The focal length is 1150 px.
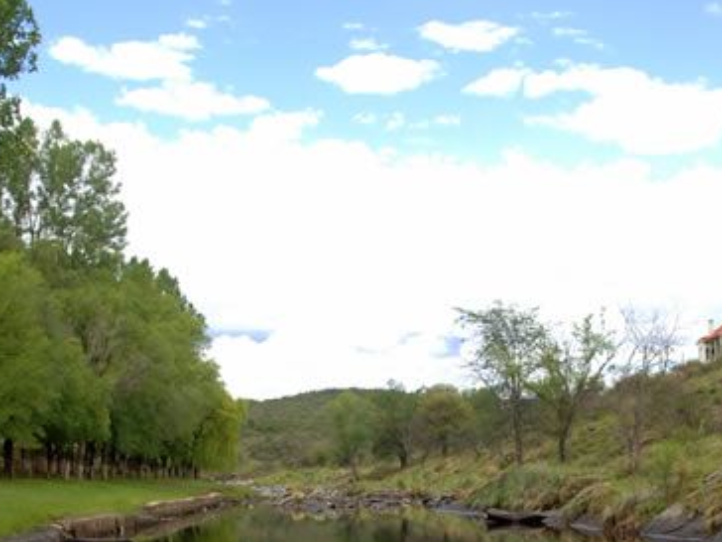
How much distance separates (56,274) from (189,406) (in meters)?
13.0

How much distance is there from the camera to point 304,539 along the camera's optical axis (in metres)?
56.1

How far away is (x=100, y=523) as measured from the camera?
175ft

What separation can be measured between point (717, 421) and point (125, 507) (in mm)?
40282

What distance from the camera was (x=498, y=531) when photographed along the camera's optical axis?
2343 inches

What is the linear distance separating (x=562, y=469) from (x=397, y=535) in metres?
18.8

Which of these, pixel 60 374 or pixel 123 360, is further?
pixel 123 360

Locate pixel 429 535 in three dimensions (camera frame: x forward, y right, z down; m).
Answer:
(57.29, 3.44, 13.28)

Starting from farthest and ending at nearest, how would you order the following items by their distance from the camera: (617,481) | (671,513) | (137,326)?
(137,326)
(617,481)
(671,513)

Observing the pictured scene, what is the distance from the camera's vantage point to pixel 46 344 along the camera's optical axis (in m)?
56.9

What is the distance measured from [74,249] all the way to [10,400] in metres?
25.1

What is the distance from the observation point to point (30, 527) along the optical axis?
44.5m

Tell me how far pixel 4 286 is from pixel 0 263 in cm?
178

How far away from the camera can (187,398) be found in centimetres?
7924

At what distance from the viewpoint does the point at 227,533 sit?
5995cm

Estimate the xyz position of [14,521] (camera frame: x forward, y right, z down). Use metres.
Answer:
(43.45, -13.09, 9.46)

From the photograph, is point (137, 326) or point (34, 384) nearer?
point (34, 384)

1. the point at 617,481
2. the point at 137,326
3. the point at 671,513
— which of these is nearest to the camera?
the point at 671,513

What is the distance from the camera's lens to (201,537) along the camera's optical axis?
56.8 metres

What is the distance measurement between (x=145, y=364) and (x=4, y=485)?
18.2m

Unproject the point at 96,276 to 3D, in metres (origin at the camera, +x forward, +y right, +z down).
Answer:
(77.82, -17.76, 0.43)

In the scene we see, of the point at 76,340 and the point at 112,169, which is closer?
the point at 76,340

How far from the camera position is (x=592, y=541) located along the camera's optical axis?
51.5m
